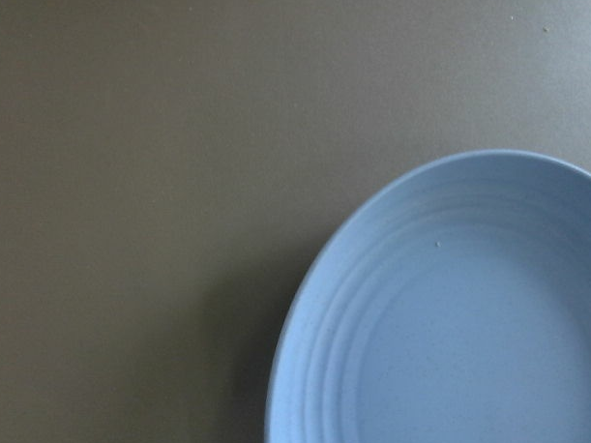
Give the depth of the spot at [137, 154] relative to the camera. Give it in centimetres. 17.9
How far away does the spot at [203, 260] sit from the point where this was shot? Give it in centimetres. 18.0
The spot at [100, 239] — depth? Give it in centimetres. 17.1
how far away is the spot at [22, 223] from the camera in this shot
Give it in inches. 6.5
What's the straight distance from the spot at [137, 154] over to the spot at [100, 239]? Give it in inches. 1.4
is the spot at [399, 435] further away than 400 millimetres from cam No.
